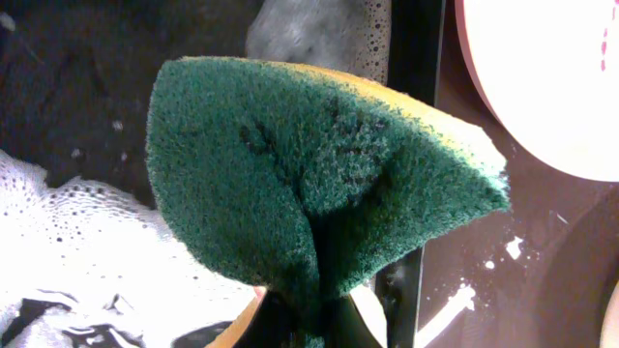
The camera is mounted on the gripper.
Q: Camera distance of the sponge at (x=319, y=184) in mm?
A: 69mm
